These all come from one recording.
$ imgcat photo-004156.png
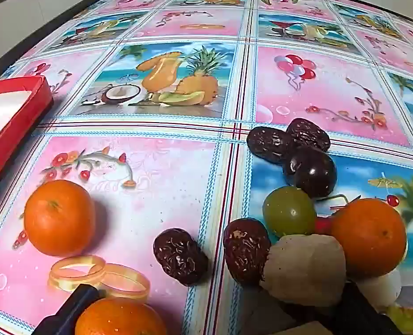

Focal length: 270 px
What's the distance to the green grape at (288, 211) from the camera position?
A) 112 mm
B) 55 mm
A
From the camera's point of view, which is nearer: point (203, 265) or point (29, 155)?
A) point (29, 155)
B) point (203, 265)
B
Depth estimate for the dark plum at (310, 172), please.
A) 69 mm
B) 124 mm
B
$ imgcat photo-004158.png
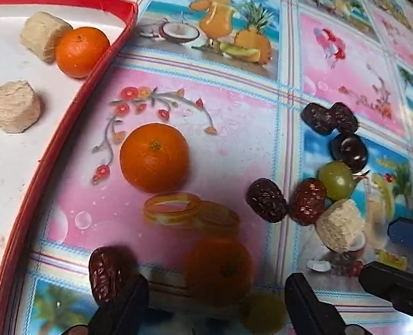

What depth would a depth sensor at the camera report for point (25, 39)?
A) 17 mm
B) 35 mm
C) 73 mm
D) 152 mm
D
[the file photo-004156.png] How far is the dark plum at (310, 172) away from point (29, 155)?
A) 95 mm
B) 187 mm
B
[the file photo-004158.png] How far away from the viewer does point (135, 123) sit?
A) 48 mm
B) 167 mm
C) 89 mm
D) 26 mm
B
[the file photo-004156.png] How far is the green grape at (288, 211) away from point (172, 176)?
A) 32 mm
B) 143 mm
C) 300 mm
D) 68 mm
D
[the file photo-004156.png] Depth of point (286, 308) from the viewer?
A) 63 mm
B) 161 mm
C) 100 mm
C
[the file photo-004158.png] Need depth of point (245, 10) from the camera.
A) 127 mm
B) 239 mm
B
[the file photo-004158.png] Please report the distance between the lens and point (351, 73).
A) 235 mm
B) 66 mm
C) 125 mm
A
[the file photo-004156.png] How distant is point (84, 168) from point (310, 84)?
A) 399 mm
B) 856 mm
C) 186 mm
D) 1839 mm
C
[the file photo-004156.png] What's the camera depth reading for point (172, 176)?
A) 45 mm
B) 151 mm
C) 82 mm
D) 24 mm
B
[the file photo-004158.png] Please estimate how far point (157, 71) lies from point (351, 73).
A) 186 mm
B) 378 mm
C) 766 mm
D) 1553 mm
A
